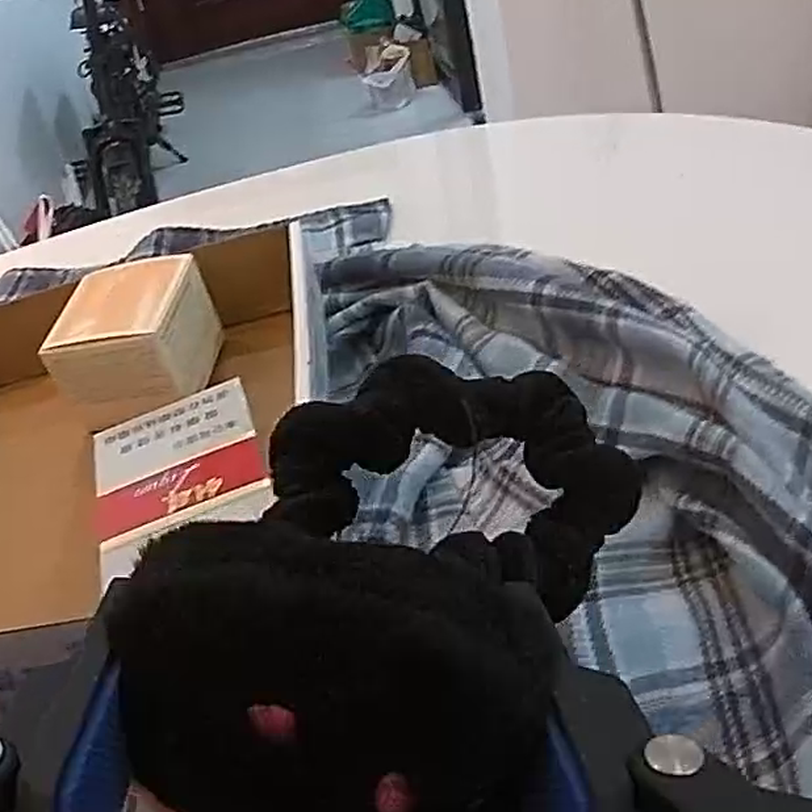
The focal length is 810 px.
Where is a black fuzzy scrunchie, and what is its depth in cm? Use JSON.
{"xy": [348, 703], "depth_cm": 8.7}
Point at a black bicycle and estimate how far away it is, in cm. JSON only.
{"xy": [121, 74], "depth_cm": 227.4}
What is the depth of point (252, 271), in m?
0.326
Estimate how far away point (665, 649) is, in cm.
18.4
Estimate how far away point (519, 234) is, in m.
0.377
